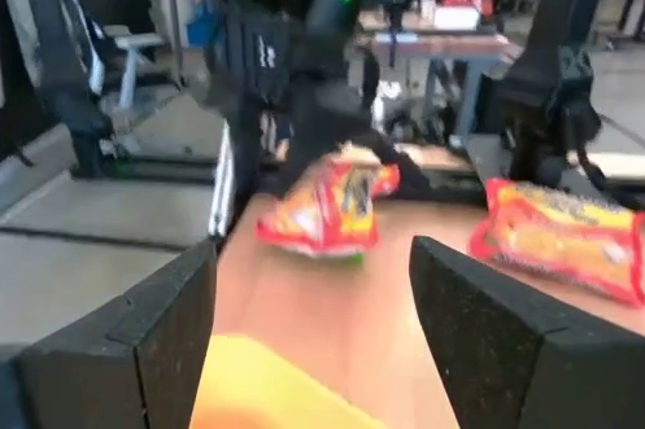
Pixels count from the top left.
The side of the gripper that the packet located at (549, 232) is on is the right.
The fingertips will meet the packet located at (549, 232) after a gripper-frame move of 261 mm to the right, 122 mm down and 276 mm forward.
